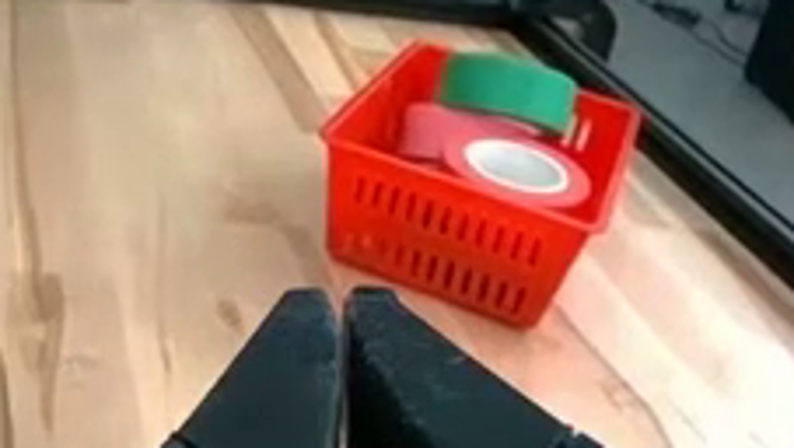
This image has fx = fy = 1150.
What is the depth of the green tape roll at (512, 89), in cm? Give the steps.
Actual size ≈ 5.9 cm
Edges: (447, 73), (572, 105)
Size in the image = √((572 − 447)² + (105 − 73)²) = 129 px
Depth = focal length × actual size ÷ size in the image = 1150 × 5.9 ÷ 129 = 52.6 cm
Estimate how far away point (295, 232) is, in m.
0.501
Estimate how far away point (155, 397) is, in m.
0.378
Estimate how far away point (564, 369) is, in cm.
44.5
